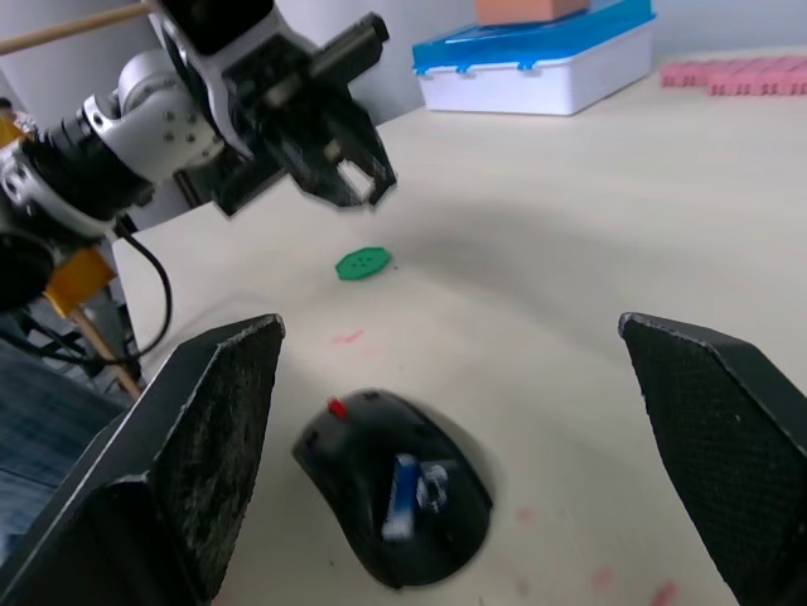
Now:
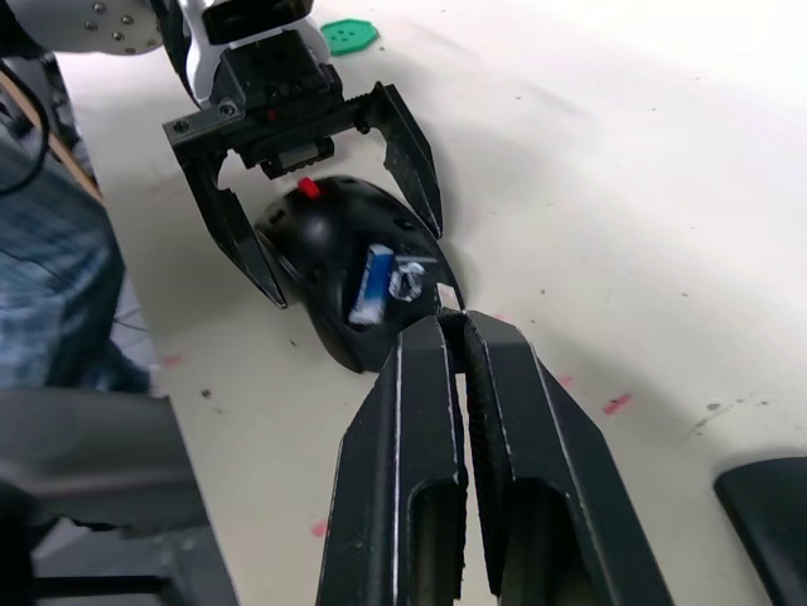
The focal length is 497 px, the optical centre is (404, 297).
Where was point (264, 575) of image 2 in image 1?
out of view
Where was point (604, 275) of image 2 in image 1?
[622, 454]
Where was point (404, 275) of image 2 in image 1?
[429, 482]
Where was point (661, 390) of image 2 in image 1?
[704, 576]
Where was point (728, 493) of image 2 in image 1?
out of view
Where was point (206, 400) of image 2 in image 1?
out of view
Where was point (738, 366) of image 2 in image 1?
hidden
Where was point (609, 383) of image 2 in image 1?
[648, 573]
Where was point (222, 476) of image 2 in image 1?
out of view
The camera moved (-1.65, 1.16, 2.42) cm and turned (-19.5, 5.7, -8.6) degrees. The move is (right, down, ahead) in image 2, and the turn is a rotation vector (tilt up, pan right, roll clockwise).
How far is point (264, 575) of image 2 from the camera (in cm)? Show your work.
Same point in image 1: out of view, so can't triangulate
Depth by eye ≈ 14.0 cm
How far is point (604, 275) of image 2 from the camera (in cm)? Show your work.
Same point in image 1: (622, 454)
Lens distortion: small
Corrected for the turn = (622, 454) rotated by (19.5, -5.7, 8.6) degrees = (544, 302)
Parallax in x = 544 − 604 = -60 px
Pixels from centre = 544 − 404 = 140 px
Depth = (focal length × move right − pixels from centre × move ahead) ÷ parallax = (497 × (-1.65) − 140 × 2.42) ÷ (-60) = (-820.05 − 338.8) ÷ (-60) = -1158.85 ÷ (-60) = 19.3 cm
